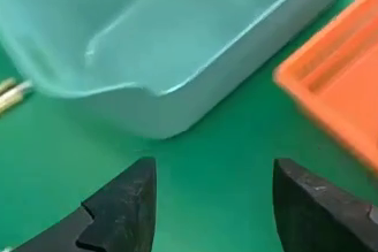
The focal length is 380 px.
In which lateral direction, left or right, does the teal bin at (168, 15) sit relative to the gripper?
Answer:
left
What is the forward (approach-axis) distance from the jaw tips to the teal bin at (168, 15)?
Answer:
around 0.283 m
